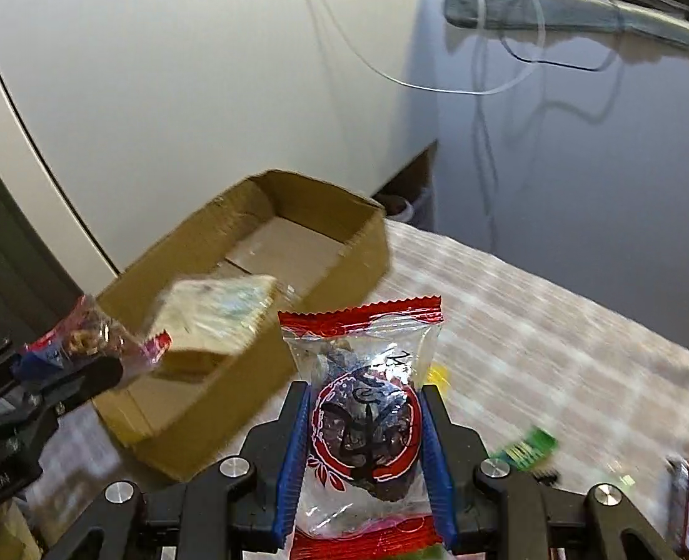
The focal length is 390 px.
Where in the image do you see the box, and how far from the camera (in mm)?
(245, 403), 249 mm

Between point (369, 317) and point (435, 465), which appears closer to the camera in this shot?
point (435, 465)

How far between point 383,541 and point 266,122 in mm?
440

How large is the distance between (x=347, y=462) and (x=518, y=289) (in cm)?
24.3

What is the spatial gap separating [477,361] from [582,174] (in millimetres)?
518

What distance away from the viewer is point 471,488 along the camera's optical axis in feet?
0.233

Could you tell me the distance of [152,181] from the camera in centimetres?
34.6

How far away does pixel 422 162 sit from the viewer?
0.789m

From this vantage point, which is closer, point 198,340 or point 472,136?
point 198,340

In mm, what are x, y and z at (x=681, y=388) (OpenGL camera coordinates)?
(246, -77, -193)

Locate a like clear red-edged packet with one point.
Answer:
(364, 428)

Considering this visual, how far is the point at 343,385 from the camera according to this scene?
10.8cm

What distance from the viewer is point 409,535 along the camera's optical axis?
94 millimetres

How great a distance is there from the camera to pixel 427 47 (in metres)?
0.604

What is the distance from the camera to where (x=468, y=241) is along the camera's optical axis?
2.897 ft

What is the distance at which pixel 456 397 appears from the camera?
9.53 inches

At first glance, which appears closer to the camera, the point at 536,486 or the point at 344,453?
the point at 536,486

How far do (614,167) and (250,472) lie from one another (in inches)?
27.25

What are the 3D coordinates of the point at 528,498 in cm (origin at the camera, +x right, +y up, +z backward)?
(3.7, -4.4, -6.2)
